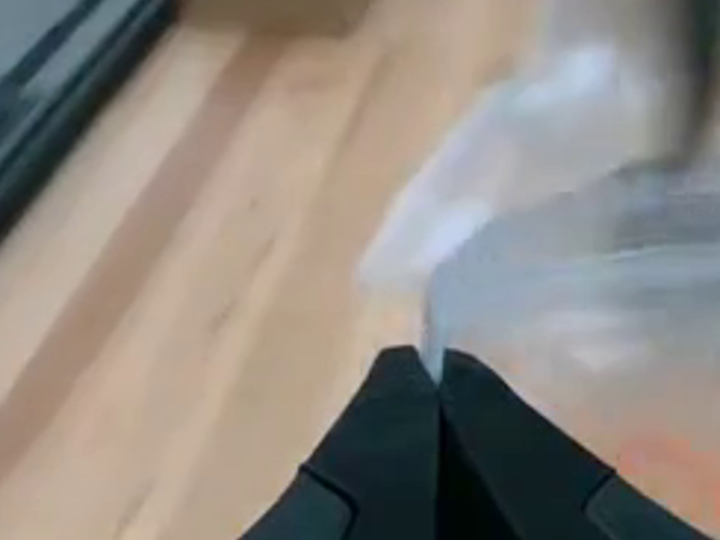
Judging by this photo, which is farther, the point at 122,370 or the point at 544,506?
the point at 122,370

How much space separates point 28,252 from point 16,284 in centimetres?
2.3

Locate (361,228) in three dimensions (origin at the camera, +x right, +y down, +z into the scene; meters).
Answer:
(0.000, -0.019, 0.437)

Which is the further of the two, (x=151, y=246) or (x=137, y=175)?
(x=137, y=175)

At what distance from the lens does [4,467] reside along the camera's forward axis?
14.07 inches

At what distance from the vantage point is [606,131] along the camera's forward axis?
47.1 cm

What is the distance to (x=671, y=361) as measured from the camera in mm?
364

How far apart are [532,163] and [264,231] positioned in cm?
13.3

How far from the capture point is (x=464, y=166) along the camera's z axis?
0.46 meters

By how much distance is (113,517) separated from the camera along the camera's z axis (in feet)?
1.10

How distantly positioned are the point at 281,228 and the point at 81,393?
0.12 metres

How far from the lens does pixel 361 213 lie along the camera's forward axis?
0.44 m

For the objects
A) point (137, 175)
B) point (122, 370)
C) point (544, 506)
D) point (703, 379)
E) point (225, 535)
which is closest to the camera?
point (544, 506)

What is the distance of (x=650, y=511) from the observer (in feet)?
0.23

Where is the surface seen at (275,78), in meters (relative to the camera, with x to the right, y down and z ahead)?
(-0.048, -0.109, 0.538)

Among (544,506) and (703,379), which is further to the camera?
(703,379)

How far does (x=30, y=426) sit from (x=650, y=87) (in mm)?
343

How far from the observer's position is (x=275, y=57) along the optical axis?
55.5cm

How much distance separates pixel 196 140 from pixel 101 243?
8.6cm

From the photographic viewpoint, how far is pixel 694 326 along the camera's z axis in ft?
1.23

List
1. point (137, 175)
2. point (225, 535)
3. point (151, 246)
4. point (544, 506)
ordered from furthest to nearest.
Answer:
point (137, 175) > point (151, 246) > point (225, 535) > point (544, 506)

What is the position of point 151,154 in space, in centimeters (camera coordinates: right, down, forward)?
(-10.8, -6.0, 49.4)
